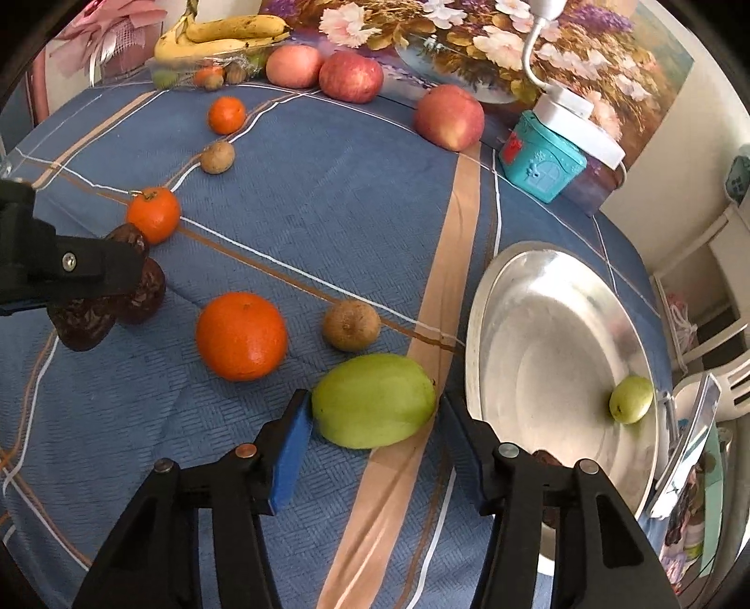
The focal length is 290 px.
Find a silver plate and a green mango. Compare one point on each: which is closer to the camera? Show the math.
Silver plate: at (551, 343), depth ≈ 18.4 cm
Green mango: at (373, 400), depth ≈ 10.3 cm
Depths: 10.3 < 18.4
Closer: green mango
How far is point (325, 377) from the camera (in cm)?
11.3
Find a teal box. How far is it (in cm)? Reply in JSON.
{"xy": [540, 161], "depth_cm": 23.7}
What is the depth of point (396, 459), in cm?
12.3
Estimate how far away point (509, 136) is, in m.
0.271
